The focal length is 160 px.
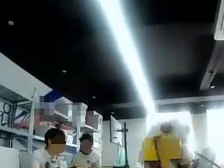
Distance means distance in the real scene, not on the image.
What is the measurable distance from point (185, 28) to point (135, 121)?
12.472 feet

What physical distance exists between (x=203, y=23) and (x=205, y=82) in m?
1.961

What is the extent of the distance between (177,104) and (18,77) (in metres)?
4.537

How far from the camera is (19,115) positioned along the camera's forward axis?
274.8cm

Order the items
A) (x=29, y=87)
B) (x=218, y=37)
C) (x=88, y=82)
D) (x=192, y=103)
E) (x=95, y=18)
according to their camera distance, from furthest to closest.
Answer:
(x=192, y=103) → (x=88, y=82) → (x=29, y=87) → (x=95, y=18) → (x=218, y=37)

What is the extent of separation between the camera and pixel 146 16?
2206mm

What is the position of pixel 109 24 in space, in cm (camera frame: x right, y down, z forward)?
(-7.3, -88.3, 233.9)

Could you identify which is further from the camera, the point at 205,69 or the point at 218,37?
the point at 205,69

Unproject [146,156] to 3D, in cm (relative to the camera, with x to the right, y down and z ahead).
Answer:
(3.9, 8.6, 18.1)

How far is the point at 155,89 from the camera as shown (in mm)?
4210

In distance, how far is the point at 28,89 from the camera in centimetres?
320.1

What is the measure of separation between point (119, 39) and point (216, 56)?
1.892 metres

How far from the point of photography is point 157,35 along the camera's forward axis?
8.282 feet

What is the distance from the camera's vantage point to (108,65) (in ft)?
10.690

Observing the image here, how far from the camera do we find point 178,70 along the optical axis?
10.983ft

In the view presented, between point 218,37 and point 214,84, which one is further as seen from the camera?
point 214,84

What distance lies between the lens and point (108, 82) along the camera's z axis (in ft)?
12.654
